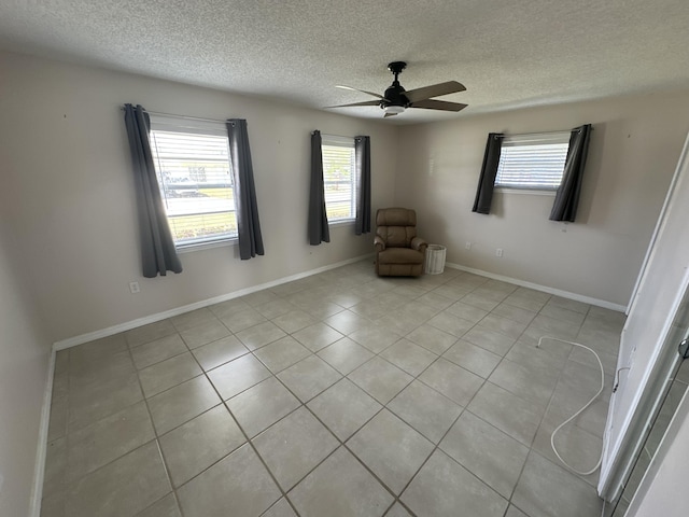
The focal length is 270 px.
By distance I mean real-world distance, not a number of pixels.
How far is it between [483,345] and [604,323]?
1559 millimetres

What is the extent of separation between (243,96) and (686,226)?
3.82 meters

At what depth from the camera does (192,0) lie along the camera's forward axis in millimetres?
1326

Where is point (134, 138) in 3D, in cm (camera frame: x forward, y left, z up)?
(237, 187, 106)

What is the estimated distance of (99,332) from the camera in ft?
8.45

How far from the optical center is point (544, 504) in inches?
51.4

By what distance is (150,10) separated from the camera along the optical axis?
1412mm

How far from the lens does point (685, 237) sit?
147cm

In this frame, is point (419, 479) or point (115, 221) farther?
point (115, 221)

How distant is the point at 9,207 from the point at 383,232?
4.01 meters

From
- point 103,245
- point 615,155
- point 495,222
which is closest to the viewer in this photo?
point 103,245

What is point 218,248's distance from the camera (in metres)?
3.23

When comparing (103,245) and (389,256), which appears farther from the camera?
(389,256)

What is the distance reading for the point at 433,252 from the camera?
427 centimetres

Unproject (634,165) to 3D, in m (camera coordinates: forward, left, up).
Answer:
(2.87, -3.11, 1.00)

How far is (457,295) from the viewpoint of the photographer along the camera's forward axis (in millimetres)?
3551

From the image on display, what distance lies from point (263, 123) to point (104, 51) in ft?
5.07

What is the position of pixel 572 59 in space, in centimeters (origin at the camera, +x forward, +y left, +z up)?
(194, -165, 144)

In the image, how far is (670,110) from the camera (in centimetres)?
264

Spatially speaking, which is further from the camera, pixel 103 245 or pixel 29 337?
pixel 103 245

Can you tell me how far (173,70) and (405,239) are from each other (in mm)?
3493

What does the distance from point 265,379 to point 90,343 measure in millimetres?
1812

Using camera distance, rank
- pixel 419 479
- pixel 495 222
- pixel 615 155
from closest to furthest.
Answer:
pixel 419 479 → pixel 615 155 → pixel 495 222
